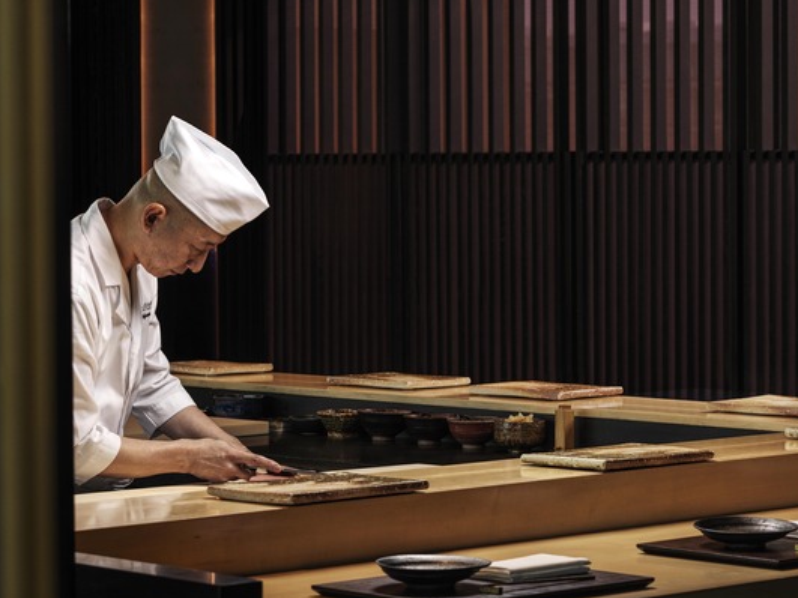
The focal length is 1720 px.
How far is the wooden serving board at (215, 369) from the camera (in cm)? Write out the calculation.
Edges: (170, 368), (274, 368)
True size ≈ 31.7 cm
Size in the image = 274 - 170 = 104 px
Depth = focal length × true size / size in the image = 1720 × 31.7 / 104 = 524.3 cm
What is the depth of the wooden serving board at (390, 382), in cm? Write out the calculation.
Edges: (325, 381), (471, 381)
True size ≈ 40.7 cm
Size in the image = 471 - 325 = 146 px
Depth = focal length × true size / size in the image = 1720 × 40.7 / 146 = 479.5 cm
